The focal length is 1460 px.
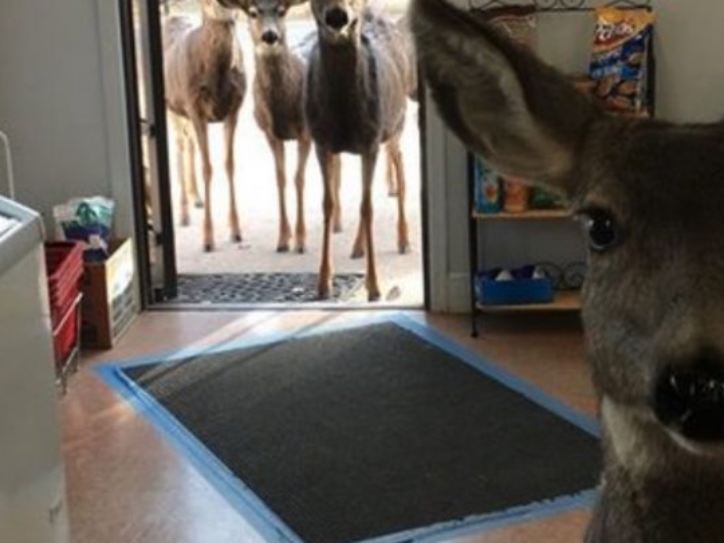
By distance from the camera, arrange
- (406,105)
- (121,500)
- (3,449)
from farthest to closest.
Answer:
(406,105) > (121,500) > (3,449)

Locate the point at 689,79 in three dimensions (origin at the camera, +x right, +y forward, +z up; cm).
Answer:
(106, 465, 62)

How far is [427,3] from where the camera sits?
1.55 metres

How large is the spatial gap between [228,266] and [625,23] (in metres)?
1.84

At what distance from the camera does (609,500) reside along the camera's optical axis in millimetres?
1533

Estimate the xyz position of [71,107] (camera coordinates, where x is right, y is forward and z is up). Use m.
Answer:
(-0.98, 4.96, 0.55)

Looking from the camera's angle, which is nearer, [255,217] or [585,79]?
[585,79]

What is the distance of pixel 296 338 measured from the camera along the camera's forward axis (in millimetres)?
4710

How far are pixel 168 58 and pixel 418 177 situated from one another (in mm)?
1039

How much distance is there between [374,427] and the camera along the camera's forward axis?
397 centimetres

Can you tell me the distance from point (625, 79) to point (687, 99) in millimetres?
340

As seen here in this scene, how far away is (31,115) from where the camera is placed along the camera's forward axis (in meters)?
4.98

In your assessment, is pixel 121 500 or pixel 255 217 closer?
pixel 121 500

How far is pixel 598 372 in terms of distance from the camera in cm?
143

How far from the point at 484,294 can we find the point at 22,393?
201 centimetres

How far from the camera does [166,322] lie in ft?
16.2

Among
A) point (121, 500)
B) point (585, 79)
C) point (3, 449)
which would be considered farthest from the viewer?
point (585, 79)

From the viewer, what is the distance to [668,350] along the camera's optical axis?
1273mm

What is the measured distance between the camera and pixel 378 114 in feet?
17.0

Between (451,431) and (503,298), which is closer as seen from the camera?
(451,431)

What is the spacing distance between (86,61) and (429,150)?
1.19m

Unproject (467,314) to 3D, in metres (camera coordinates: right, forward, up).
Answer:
(0.36, 4.91, -0.14)

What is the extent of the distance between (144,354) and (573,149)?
322cm
